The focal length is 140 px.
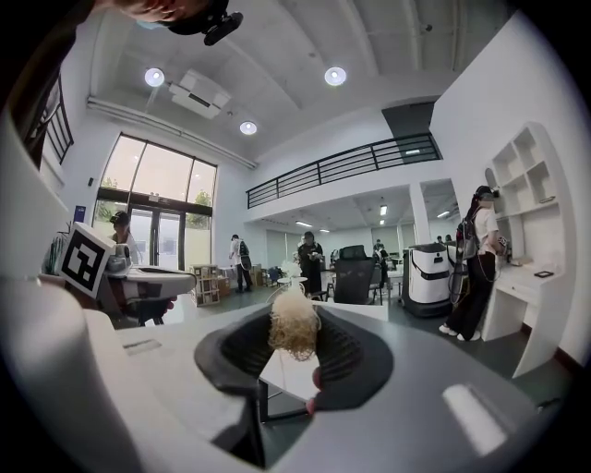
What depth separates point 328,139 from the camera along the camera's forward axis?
361.3 centimetres

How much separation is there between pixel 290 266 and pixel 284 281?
145.3 centimetres

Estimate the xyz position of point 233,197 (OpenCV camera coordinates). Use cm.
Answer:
(-230.3, -140.4, 469.9)

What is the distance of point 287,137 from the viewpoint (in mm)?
4203

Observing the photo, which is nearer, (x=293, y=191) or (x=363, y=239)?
(x=293, y=191)

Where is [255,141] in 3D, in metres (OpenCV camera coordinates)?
(-1.722, -3.914, 5.028)

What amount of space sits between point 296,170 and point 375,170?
88.82 inches

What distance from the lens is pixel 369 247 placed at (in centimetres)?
590.6

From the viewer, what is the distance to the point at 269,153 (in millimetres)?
4719

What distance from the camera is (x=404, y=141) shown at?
2.50 metres

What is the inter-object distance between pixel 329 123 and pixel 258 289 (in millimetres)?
5646

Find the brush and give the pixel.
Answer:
(294,323)

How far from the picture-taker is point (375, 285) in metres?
2.21

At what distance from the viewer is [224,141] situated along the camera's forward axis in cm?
420.6

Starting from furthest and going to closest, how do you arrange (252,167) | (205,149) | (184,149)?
1. (252,167)
2. (205,149)
3. (184,149)

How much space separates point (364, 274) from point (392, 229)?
5.64m

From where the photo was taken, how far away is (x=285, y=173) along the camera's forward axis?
13.930 ft

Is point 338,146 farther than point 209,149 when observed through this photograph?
No
